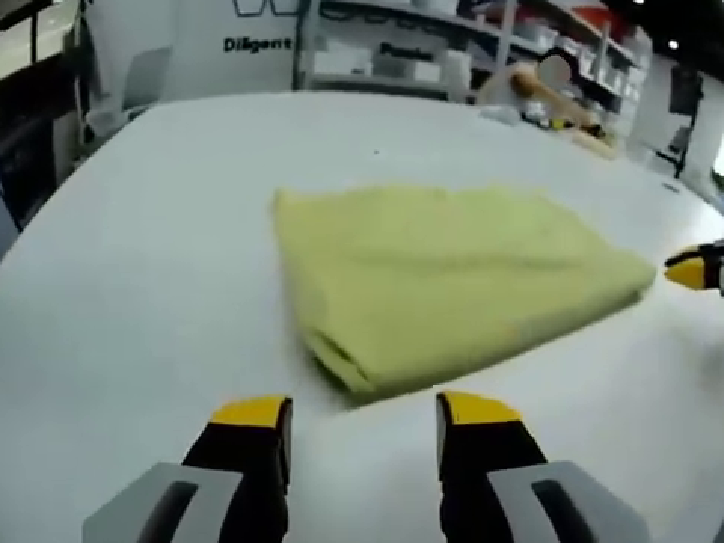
The pale yellow-green cloth garment at (451, 275) is at a depth of 22.6 centimetres.
The spot at pixel (507, 338) is at a depth of 17.9 centimetres.
The broad white bench at (150, 267) is at a depth of 21.1 centimetres.
The spot at pixel (397, 151) is at a depth of 46.2 centimetres.
